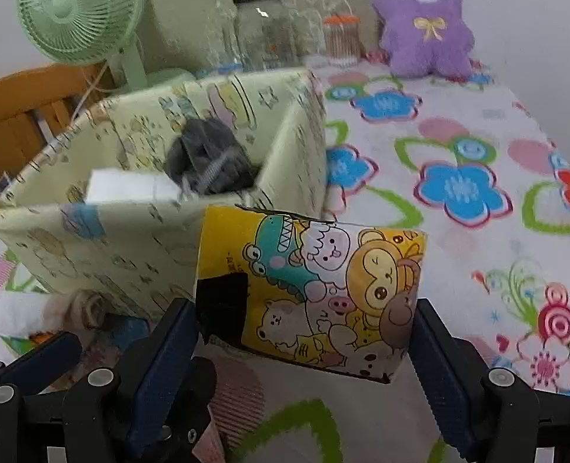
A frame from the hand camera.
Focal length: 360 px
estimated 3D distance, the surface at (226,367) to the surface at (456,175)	0.235 metres
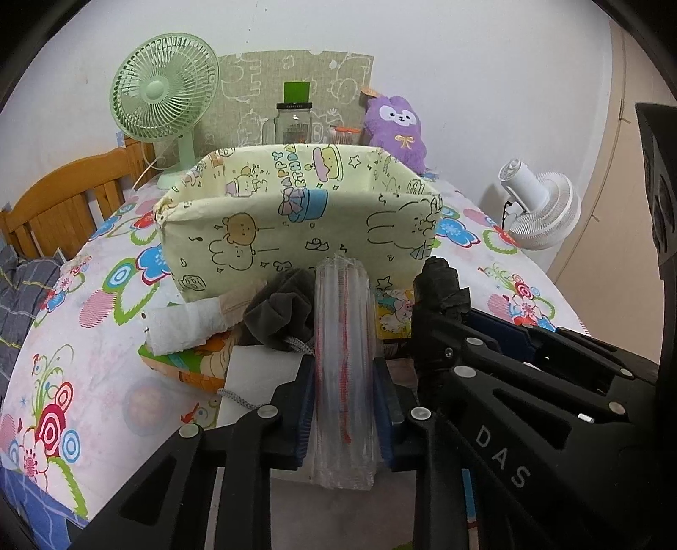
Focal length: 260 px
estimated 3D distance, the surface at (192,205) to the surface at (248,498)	0.148 metres
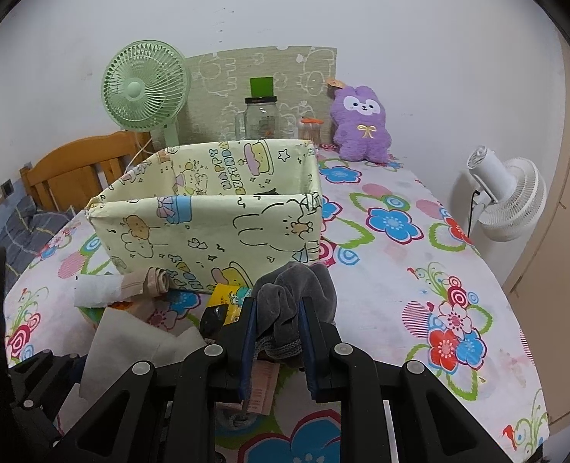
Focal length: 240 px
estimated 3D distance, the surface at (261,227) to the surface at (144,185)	0.174 metres
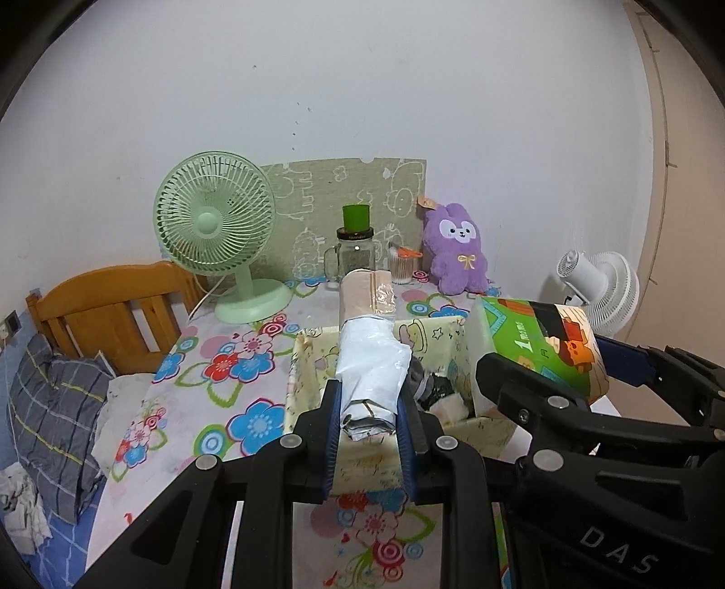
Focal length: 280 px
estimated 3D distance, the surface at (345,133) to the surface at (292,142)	0.120 metres
